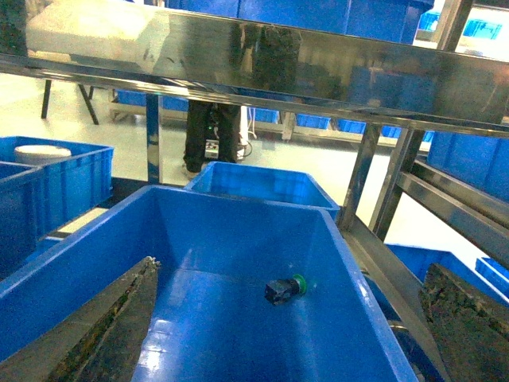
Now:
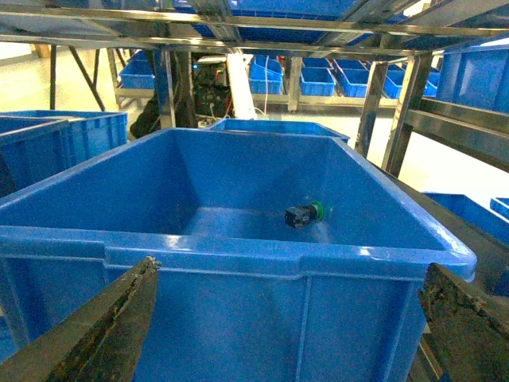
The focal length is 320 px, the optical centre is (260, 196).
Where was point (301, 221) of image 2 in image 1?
[281, 298]
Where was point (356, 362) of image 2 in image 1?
out of view
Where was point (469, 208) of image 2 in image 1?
[455, 265]
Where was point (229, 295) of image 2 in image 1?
out of view
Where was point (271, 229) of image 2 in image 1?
[249, 304]
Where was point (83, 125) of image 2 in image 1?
[62, 165]
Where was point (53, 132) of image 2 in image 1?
[25, 184]
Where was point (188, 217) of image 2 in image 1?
[162, 282]
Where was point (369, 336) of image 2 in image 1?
out of view
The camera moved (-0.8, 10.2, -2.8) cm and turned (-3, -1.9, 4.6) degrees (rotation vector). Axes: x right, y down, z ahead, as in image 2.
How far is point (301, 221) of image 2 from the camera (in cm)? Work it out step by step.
In image 1: (281, 298)
Lens distortion: small
Without the rotation = (281, 298) rotated by (3, 1.9, -4.6) degrees = (299, 278)
Parallax in y = 278 - 221 = 57 px
Pixels from centre = 278 - 196 = 82 px
Depth = (focal length * move down - pixels from centre * move ahead) / parallax = (320 * 10.2 - 82 * (-2.8)) / 57 = (3264 - (-229.6)) / 57 = 3493.6 / 57 = 61.3 cm
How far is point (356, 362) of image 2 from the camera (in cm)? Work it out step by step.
In image 1: out of view, so can't triangulate
Depth by eye: about 24.4 cm
